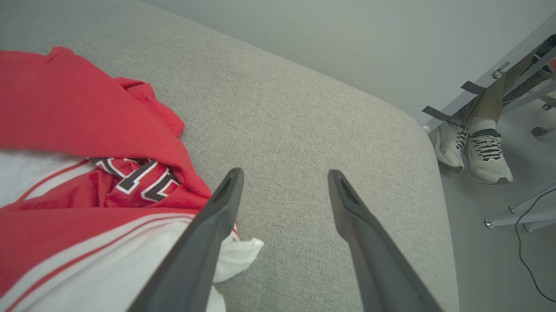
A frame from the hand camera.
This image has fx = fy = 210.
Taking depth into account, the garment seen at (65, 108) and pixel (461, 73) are 25.4 in apart.
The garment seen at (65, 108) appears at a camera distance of 6.6 in.
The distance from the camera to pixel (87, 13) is 11.5 in.
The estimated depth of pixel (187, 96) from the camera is 10.0 in.
